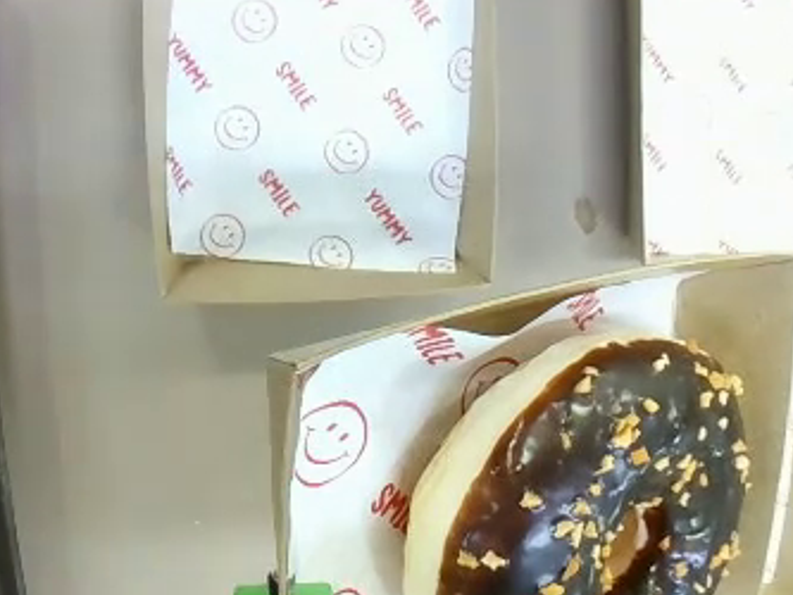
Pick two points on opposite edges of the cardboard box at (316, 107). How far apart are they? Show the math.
Physical size ≈ 14.2 cm
Edges: (146, 107), (496, 107)
Size in the image = 496 - 146 = 350 px
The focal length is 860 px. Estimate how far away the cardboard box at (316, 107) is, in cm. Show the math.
Depth = focal length * physical size / size in the image = 860 * 14.2 / 350 = 34.9 cm
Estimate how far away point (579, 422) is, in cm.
15.3
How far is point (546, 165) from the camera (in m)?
0.361
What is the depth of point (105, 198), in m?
0.340
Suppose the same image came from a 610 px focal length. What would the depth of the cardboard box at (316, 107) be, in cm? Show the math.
Depth = focal length * physical size / size in the image = 610 * 14.2 / 350 = 24.7 cm
